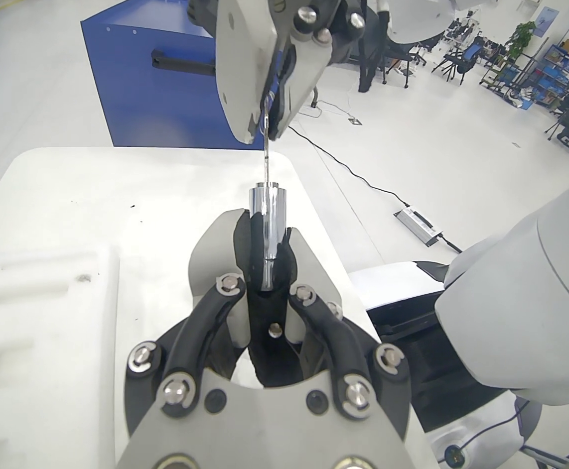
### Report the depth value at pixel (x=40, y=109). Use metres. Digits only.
1.413

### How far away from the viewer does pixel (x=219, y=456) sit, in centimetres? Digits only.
4.8

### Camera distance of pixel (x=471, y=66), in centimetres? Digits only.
438.3

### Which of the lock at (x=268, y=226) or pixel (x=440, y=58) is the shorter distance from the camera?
lock at (x=268, y=226)

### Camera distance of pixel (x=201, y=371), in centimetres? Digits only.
6.4

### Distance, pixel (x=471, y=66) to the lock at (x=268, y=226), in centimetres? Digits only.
638.8

